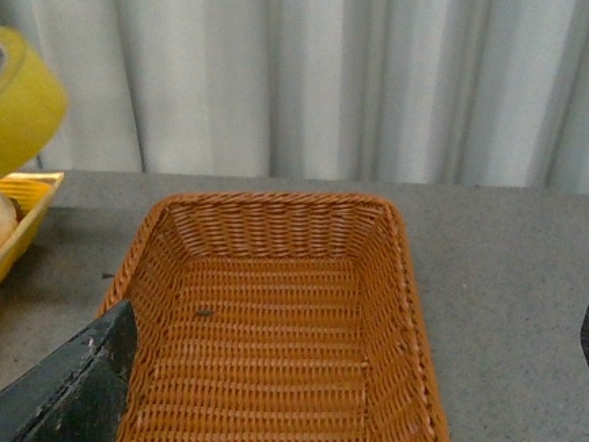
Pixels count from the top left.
> Camera distance of the spot at x=379, y=94?
69.3 cm.
> Which of the two, the spot at x=82, y=303 or the spot at x=170, y=39, is further from the camera?
The spot at x=170, y=39.
> Which is the far one, the spot at x=250, y=3 or the spot at x=464, y=410?
The spot at x=250, y=3.
> Which object has the greater depth, the spot at x=358, y=86 or the spot at x=300, y=240?
The spot at x=358, y=86.
> So how far is the spot at x=82, y=303 from the spot at x=379, y=94?
43.1 cm.
> Checking: how far is the spot at x=170, y=39 from the spot at x=300, y=240?
29.1 cm.
